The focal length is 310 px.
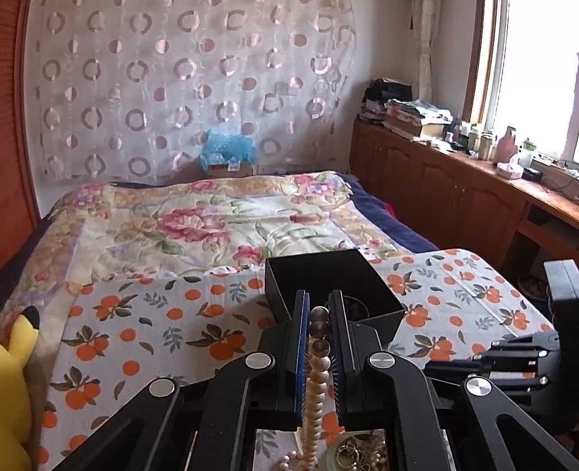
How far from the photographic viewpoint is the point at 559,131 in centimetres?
120.6

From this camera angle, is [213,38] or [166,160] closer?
[213,38]

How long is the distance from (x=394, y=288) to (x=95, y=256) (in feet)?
2.921

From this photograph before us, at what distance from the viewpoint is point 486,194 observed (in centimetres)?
129.8

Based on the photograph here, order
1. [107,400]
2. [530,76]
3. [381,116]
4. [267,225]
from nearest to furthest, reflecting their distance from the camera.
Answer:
[107,400], [267,225], [530,76], [381,116]

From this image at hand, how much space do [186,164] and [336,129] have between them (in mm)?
1135

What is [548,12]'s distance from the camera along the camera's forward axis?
3.289 ft

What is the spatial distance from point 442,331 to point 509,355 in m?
0.153

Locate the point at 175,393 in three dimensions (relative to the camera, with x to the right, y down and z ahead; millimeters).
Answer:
(-29, 39, 66)

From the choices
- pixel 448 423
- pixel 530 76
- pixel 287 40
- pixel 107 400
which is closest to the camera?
pixel 448 423

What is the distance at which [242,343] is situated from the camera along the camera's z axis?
335mm

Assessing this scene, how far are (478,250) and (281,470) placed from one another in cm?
152.2

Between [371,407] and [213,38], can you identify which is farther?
[213,38]

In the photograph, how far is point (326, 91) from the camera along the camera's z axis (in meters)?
2.077

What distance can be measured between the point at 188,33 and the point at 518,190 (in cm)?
206.2

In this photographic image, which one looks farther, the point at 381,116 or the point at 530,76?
the point at 381,116

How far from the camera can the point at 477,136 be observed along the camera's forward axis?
5.141 feet

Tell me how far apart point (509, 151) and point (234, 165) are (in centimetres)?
165.4

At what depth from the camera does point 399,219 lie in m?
1.953

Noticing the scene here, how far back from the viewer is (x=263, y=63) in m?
1.868

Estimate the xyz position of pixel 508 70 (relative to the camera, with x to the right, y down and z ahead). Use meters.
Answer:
(1.398, -1.072, 1.439)

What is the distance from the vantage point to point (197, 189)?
4.561 feet

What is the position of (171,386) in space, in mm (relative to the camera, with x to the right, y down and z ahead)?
(-31, 38, 69)
